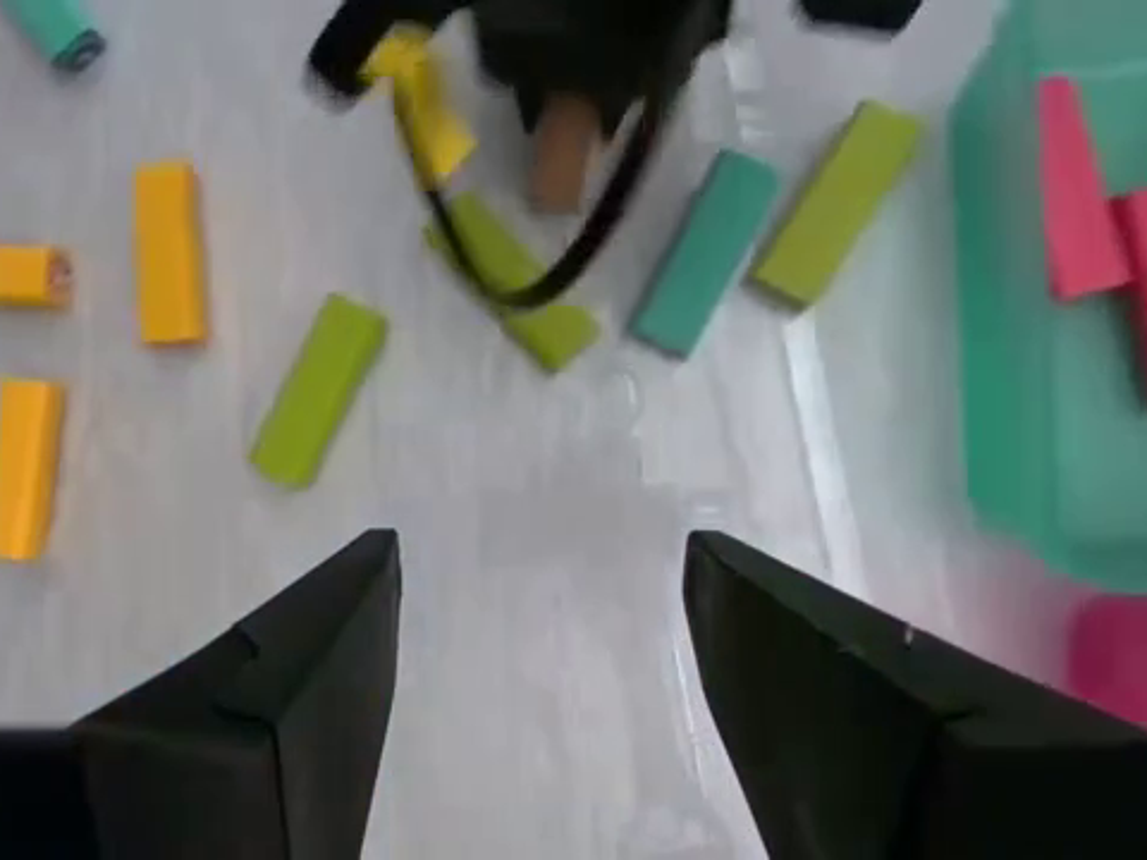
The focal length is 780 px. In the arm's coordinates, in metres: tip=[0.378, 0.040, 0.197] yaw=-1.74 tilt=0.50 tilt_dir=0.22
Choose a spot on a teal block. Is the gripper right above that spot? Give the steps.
Teal block: pixel (734, 199)
Spot straight below the gripper: (597, 530)
Offset right in the image ≈ 0.053 m
Offset up in the image ≈ 0.120 m
Image right, in the arm's axes = (cos(yaw), sin(yaw)) = (cos(-1.74), sin(-1.74)) = (-0.168, -0.986)
Image up, in the arm's axes = (-sin(yaw), cos(yaw)) = (0.986, -0.168)
Move = offset right × image right + offset up × image up = 0.053 × (-0.168, -0.986) + 0.120 × (0.986, -0.168) = (0.109, -0.072) m
New position = tip + move = (0.378, 0.040) + (0.109, -0.072) = (0.487, -0.032) m
Distance to move = √(0.109² + (-0.072)²) = 0.131 m
Lined up (within 0.02 m)? 0.131 ≥ 0.02, so no
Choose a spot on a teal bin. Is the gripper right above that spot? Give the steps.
Teal bin: pixel (1100, 474)
Spot straight below the gripper: (597, 530)
Offset right in the image ≈ 0.174 m
Offset up in the image ≈ 0.021 m
Image right, in the arm's axes = (cos(yaw), sin(yaw)) = (cos(-1.74), sin(-1.74)) = (-0.168, -0.986)
Image up, in the arm's axes = (-sin(yaw), cos(yaw)) = (0.986, -0.168)
Move = offset right × image right + offset up × image up = 0.174 × (-0.168, -0.986) + 0.021 × (0.986, -0.168) = (-0.009, -0.175) m
New position = tip + move = (0.378, 0.040) + (-0.009, -0.175) = (0.369, -0.135) m
Distance to move = √((-0.009)² + (-0.175)²) = 0.175 m
Lined up (within 0.02 m)? 0.175 ≥ 0.02, so no
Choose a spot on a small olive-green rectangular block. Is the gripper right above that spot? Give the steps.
Small olive-green rectangular block: pixel (861, 170)
Spot straight below the gripper: (597, 530)
Offset right in the image ≈ 0.096 m
Offset up in the image ≈ 0.127 m
Image right, in the arm's axes = (cos(yaw), sin(yaw)) = (cos(-1.74), sin(-1.74)) = (-0.168, -0.986)
Image up, in the arm's axes = (-sin(yaw), cos(yaw)) = (0.986, -0.168)
Move = offset right × image right + offset up × image up = 0.096 × (-0.168, -0.986) + 0.127 × (0.986, -0.168) = (0.109, -0.116) m
New position = tip + move = (0.378, 0.040) + (0.109, -0.116) = (0.487, -0.076) m
Distance to move = √(0.109² + (-0.116)²) = 0.159 m
Lined up (within 0.02 m)? 0.159 ≥ 0.02, so no
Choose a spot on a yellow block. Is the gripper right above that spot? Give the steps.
Yellow block: pixel (32, 397)
Spot straight below the gripper: (597, 530)
Offset right in the image ≈ -0.232 m
Offset up in the image ≈ 0.055 m
Image right, in the arm's axes = (cos(yaw), sin(yaw)) = (cos(-1.74), sin(-1.74)) = (-0.168, -0.986)
Image up, in the arm's axes = (-sin(yaw), cos(yaw)) = (0.986, -0.168)
Move = offset right × image right + offset up × image up = -0.232 × (-0.168, -0.986) + 0.055 × (0.986, -0.168) = (0.093, 0.220) m
New position = tip + move = (0.378, 0.040) + (0.093, 0.220) = (0.471, 0.260) m
Distance to move = √(0.093² + 0.220²) = 0.239 m
Lined up (within 0.02 m)? 0.239 ≥ 0.02, so no
